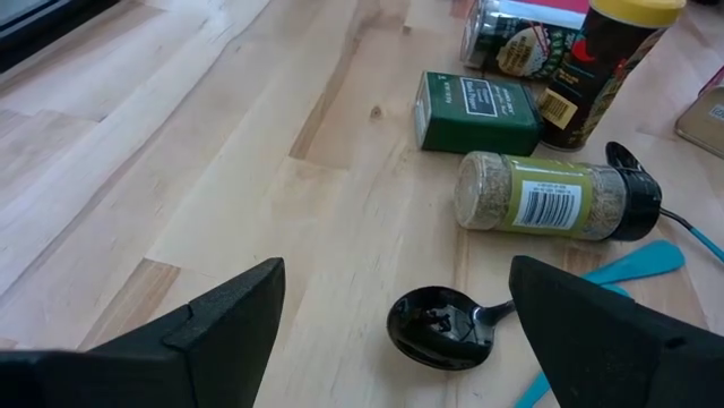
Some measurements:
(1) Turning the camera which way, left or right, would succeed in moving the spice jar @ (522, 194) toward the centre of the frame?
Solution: right
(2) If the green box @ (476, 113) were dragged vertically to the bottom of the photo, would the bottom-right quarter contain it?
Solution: yes
